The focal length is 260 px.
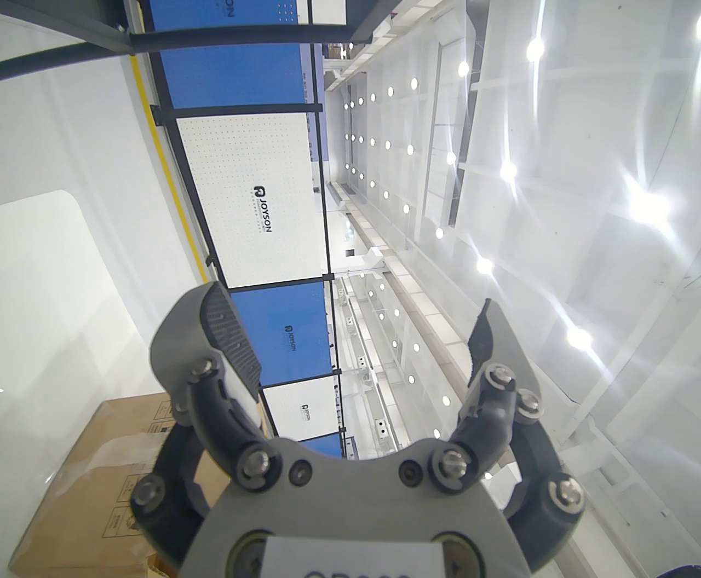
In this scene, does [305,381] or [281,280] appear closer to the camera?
[281,280]

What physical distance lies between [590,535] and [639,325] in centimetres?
492.0

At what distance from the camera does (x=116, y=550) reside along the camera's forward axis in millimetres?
229

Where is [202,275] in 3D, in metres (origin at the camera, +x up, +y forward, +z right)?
(0.119, 2.308, -1.390)

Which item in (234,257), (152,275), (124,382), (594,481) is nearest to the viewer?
(124,382)

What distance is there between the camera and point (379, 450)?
26.143ft

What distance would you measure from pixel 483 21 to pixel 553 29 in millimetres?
2717

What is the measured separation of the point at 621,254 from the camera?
16.322 ft

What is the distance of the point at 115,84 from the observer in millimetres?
1349

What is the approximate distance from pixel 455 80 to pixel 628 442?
35.951 ft

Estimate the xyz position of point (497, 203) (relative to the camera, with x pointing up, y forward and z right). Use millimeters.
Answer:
(2524, 7684, 4140)

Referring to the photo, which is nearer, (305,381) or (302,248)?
(302,248)

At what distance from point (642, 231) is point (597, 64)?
3304 mm

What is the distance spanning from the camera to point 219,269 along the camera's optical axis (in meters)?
2.465

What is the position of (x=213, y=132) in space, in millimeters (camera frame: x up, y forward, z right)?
(1178, 1903, -1085)

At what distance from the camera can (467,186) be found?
859.2 cm

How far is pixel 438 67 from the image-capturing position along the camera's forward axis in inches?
332.77

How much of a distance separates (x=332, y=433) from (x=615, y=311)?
634.7 cm

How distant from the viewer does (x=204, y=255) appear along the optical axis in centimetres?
236.3

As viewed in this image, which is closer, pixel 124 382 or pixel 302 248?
pixel 124 382

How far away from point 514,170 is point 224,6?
7.420 metres

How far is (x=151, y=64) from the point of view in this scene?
1.654m

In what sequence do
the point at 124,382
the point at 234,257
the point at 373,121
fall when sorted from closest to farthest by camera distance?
the point at 124,382, the point at 234,257, the point at 373,121
